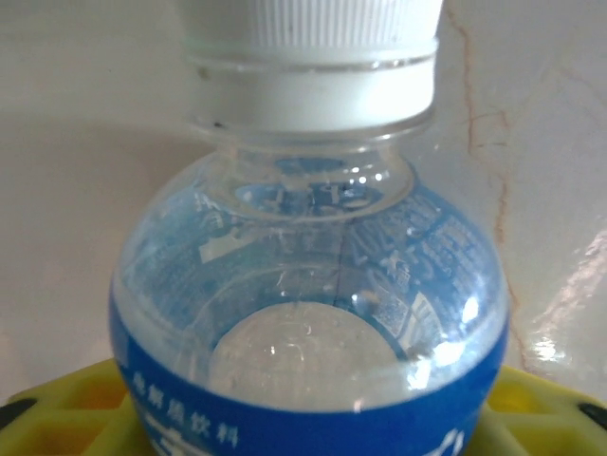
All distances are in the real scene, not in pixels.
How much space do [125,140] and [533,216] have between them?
0.356 ft

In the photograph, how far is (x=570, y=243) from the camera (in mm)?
88

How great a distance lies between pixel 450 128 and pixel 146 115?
0.077m

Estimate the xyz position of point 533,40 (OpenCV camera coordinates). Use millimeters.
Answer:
(44, -35, 70)

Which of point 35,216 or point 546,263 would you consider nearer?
point 546,263

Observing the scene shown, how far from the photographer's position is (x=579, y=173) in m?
0.079

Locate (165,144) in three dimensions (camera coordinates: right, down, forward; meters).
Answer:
(-0.038, -0.023, 0.103)

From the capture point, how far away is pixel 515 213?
0.088 meters

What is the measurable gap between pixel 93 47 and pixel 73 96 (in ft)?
0.054

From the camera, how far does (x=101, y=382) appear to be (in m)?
0.071

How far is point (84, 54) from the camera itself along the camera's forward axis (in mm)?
95

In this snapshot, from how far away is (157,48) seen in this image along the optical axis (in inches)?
3.52

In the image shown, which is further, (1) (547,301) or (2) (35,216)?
(2) (35,216)

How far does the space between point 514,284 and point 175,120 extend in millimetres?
99

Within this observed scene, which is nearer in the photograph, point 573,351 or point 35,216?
point 573,351

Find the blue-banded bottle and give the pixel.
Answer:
[309, 313]

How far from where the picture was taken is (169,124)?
0.326ft

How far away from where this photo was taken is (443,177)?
8.8 centimetres
